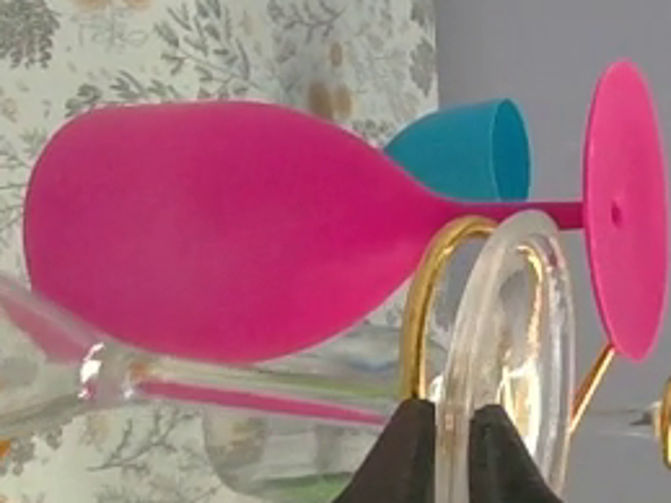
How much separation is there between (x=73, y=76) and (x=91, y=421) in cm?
19.1

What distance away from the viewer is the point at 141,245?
0.288 m

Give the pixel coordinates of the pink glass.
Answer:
(221,224)

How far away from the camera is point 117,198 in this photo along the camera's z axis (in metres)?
0.291

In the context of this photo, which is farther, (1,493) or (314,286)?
(1,493)

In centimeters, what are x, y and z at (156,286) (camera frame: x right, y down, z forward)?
(-4.9, 1.0, 28.9)

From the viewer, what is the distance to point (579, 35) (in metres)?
1.026

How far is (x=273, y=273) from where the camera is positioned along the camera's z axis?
286 millimetres

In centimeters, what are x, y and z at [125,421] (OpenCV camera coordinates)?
(-12.0, 9.9, 60.3)

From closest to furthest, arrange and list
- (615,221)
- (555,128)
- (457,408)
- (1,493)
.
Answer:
(457,408) < (615,221) < (1,493) < (555,128)

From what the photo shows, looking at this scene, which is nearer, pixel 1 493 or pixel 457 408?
pixel 457 408

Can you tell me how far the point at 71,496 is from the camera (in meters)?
0.562

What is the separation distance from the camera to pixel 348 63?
86.6 centimetres

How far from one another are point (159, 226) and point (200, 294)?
0.022 metres

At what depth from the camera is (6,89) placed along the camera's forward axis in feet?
1.776

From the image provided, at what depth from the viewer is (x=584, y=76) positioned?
1025 mm

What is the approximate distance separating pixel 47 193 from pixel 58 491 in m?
0.299

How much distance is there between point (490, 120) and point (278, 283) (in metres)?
0.436
